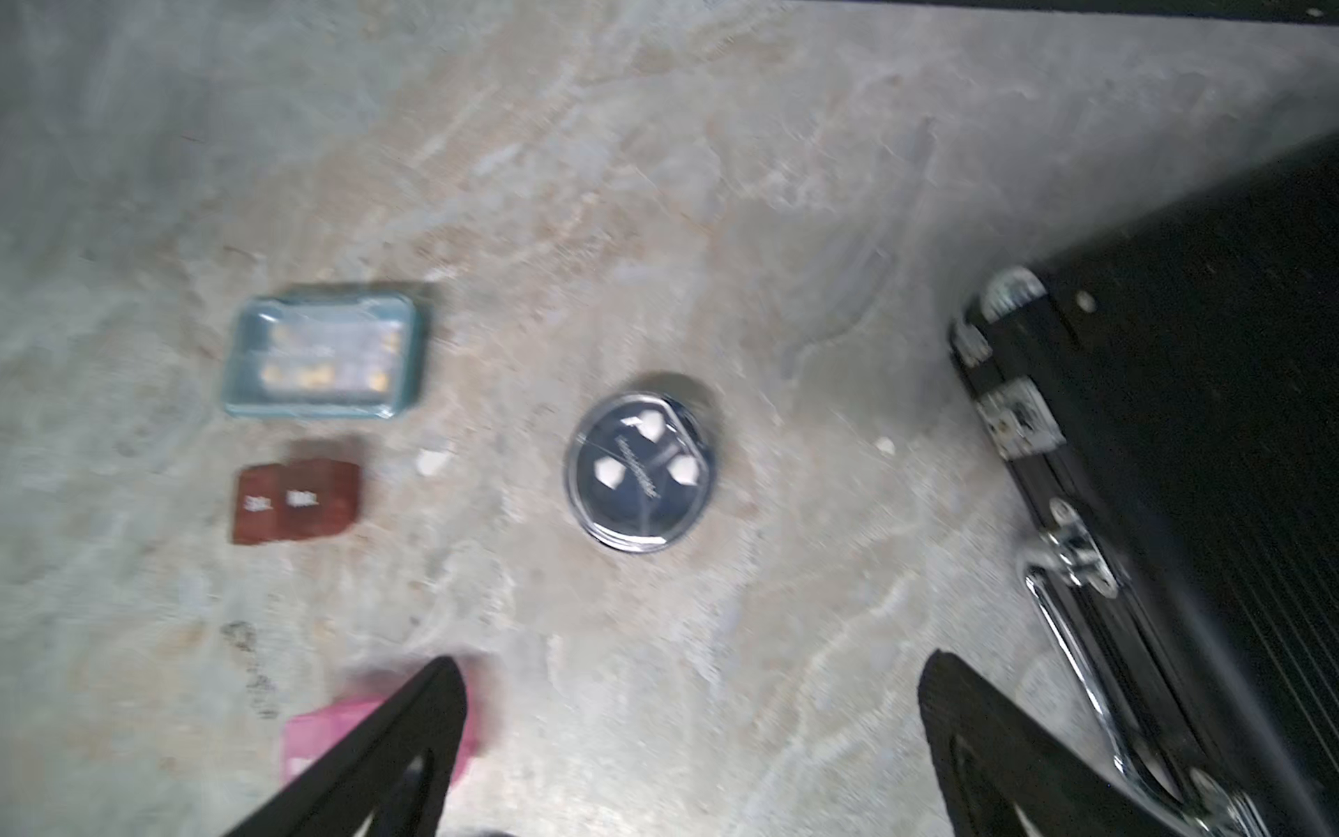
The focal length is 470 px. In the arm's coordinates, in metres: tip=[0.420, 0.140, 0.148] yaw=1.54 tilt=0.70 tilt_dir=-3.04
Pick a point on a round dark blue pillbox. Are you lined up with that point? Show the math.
Round dark blue pillbox: at (642, 471)
Where the gripper would land, going straight down: (710, 595)
Offset right in the picture: about -0.035 m
Offset up in the picture: about 0.057 m
Picture right, in the arm's axes = (cos(yaw), sin(yaw)) = (cos(1.54), sin(1.54)) = (0.031, 1.000)
Picture up, in the arm's axes = (-sin(yaw), cos(yaw)) = (-1.000, 0.031)
Move = offset right * picture right + offset up * picture up = -0.035 * (0.031, 1.000) + 0.057 * (-1.000, 0.031) = (-0.058, -0.033) m
New position = tip + move = (0.420, 0.140) + (-0.058, -0.033) = (0.362, 0.107) m
Length of the move = sqrt((-0.058)^2 + (-0.033)^2) = 0.067 m
Lined up (within 0.02 m)? 0.067 >= 0.02, so no
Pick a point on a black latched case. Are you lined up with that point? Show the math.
Black latched case: at (1194, 405)
Where the gripper would land, going straight down: (710, 595)
Offset right in the picture: about 0.178 m
Offset up in the picture: about 0.072 m
Picture right, in the arm's axes = (cos(yaw), sin(yaw)) = (cos(1.54), sin(1.54)) = (0.031, 1.000)
Picture up, in the arm's axes = (-sin(yaw), cos(yaw)) = (-1.000, 0.031)
Move = offset right * picture right + offset up * picture up = 0.178 * (0.031, 1.000) + 0.072 * (-1.000, 0.031) = (-0.066, 0.180) m
New position = tip + move = (0.420, 0.140) + (-0.066, 0.180) = (0.354, 0.320) m
Length of the move = sqrt((-0.066)^2 + 0.180^2) = 0.192 m
Lined up (within 0.02 m)? 0.192 >= 0.02, so no
